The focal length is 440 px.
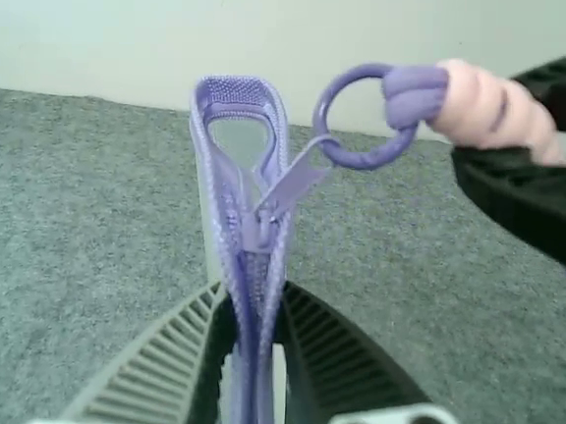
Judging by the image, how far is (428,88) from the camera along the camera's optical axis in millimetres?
93

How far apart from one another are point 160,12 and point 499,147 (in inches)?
16.65

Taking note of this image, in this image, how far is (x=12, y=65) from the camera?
45.0 cm

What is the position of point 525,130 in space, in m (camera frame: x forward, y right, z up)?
(0.094, 0.050, 0.017)

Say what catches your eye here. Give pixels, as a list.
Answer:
- slider (261, 226)

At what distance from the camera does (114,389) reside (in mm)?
81

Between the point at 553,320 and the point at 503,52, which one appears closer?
the point at 553,320

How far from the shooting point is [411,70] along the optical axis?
0.305 feet

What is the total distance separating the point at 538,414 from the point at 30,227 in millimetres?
416

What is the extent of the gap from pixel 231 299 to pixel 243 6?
40.1 centimetres

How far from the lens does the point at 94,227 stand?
0.363 m

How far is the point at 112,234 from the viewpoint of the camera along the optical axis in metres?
0.362

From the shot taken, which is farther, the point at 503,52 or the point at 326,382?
the point at 503,52

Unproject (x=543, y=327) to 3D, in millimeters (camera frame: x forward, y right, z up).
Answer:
(400, 232, -103)

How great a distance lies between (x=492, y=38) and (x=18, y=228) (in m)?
0.514

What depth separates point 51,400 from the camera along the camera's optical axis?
264mm

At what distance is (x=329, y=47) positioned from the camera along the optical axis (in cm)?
49.0

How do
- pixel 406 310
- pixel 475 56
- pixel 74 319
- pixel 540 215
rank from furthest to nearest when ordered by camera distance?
1. pixel 475 56
2. pixel 406 310
3. pixel 74 319
4. pixel 540 215
